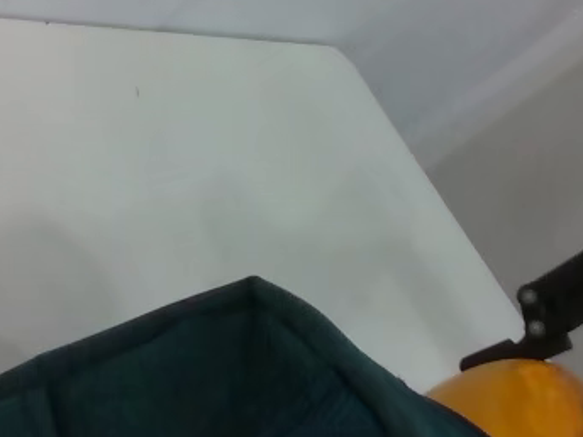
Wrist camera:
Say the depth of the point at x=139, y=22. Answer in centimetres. 62.7 centimetres.
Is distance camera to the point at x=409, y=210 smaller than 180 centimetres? Yes.
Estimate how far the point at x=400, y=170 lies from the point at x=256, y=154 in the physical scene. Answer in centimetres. 19.7 centimetres.
